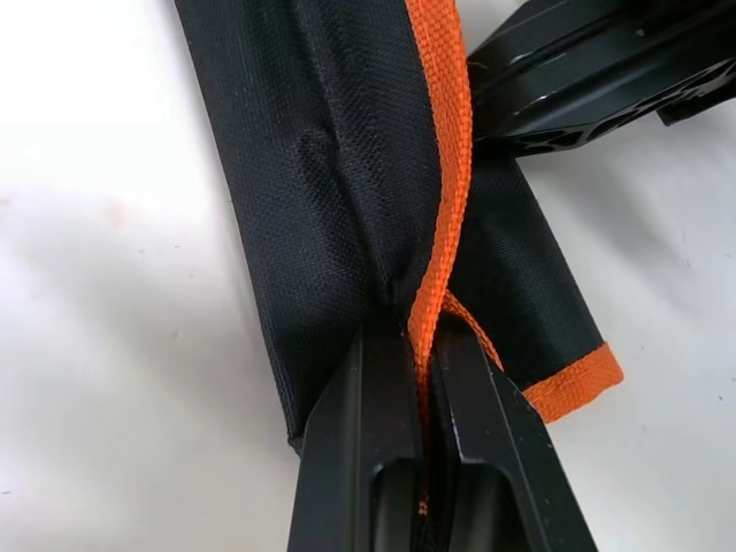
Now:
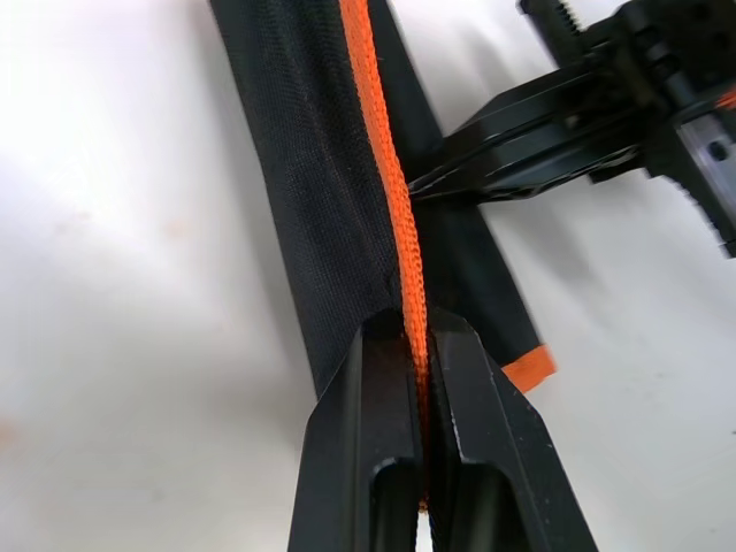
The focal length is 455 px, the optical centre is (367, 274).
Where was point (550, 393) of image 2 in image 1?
[615, 403]
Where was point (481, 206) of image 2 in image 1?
[518, 162]
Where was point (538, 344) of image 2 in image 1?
[597, 344]
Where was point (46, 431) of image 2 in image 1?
out of view
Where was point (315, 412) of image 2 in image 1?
on the gripper
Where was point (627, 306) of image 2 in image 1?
[713, 284]
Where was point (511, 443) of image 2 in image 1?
on the gripper
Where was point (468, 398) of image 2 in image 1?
on the gripper
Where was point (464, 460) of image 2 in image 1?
on the gripper
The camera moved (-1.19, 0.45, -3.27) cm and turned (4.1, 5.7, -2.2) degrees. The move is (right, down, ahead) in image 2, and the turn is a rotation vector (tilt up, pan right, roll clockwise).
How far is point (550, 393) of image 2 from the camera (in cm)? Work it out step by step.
Match in image 1: (615, 403)
Lens distortion: small
Corrected for the turn = (615, 403) rotated by (-4.1, -5.7, 2.2) degrees = (559, 440)
Shift in y = 440 - 393 = 47 px
Pixels from centre = 440 - 274 = 166 px
Depth = (focal length * move down - pixels from centre * move ahead) / shift = (455 * 0.45 - 166 * (-3.27)) / 47 = (204.75 - (-542.82)) / 47 = 747.57 / 47 = 15.9 cm
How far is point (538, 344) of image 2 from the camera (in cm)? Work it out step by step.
Match in image 1: (597, 344)
Lens distortion: small
Corrected for the turn = (597, 344) rotated by (-4.1, -5.7, 2.2) degrees = (542, 382)
Shift in y = 382 - 344 = 38 px
Pixels from centre = 382 - 274 = 108 px
Depth = (focal length * move down - pixels from centre * move ahead) / shift = (455 * 0.45 - 108 * (-3.27)) / 38 = (204.75 - (-353.16)) / 38 = 557.91 / 38 = 14.7 cm
